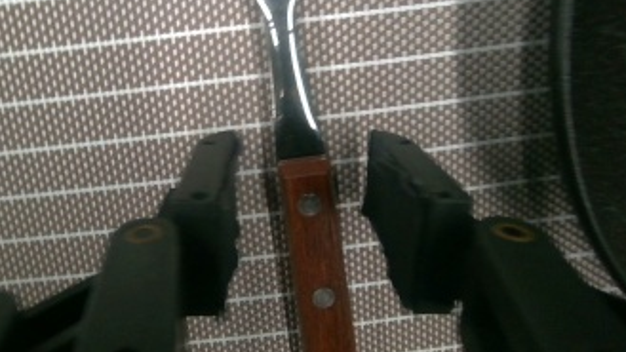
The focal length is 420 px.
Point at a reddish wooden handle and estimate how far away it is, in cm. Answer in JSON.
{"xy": [307, 179], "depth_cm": 10.0}
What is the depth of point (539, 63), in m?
0.109
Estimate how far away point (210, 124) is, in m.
0.112
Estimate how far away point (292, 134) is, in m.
0.108
